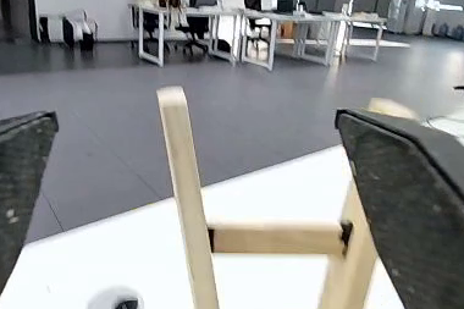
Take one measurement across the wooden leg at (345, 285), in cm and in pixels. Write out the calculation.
Actual size: about 3.0 cm
Edge pixels: (325, 281), (367, 290)
Size in the image = sqrt((367 - 325)^2 + (290 - 281)^2) = 43 px
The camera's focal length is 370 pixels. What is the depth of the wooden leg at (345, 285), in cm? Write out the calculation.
Distance = focal length * actual size / size in the image = 370 * 3.0 / 43 = 25.8 cm
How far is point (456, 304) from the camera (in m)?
0.063
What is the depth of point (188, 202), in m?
0.209
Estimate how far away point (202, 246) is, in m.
0.219
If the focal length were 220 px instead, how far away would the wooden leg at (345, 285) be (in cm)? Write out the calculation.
Distance = focal length * actual size / size in the image = 220 * 3.0 / 43 = 15.3 cm
